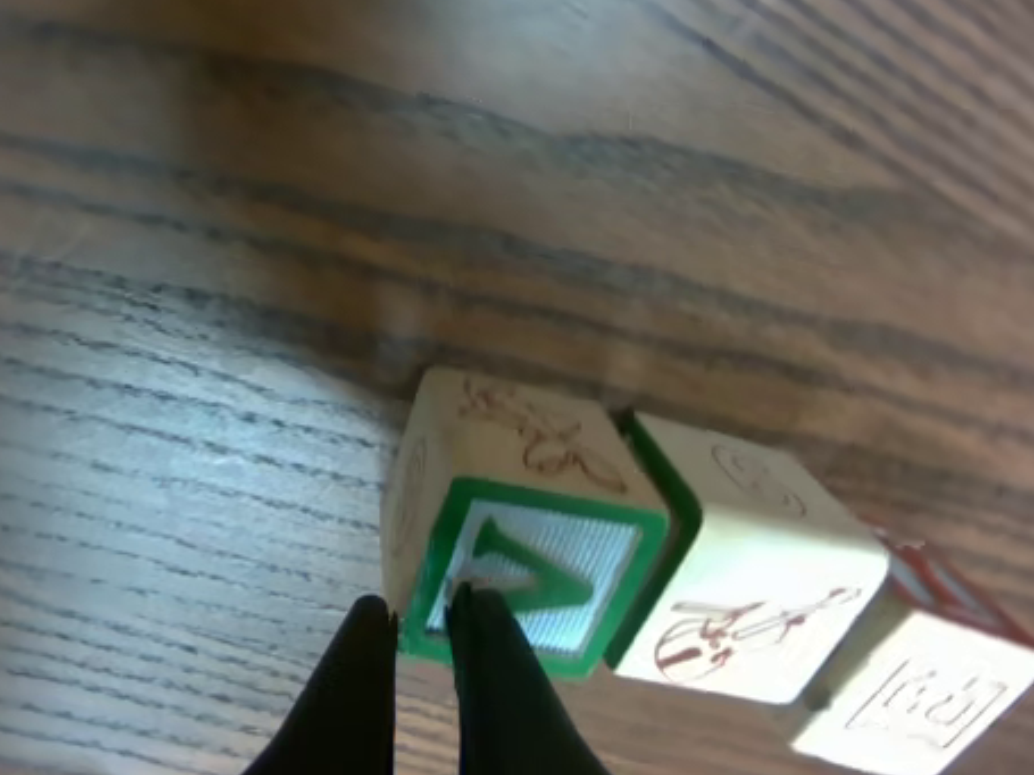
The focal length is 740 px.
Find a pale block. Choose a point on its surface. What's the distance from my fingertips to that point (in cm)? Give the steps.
Where the fingertips would meet: pixel (412, 636), depth ≈ 9.5 cm
Pale block: pixel (762, 587), depth ≈ 9.8 cm
Forward = object depth - fingertip depth = 9.8 - 9.5 = 0.3 cm
Right of the fingertips ≈ 4.6 cm
Down from the fingertips ≈ -0.5 cm
Straight-line distance = √(forward² + right² + down²) = √(0.3² + 4.6² + (-0.5)²) = 4.6 cm
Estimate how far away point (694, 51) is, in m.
0.097
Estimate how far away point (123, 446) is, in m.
0.115
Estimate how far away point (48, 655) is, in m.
0.132
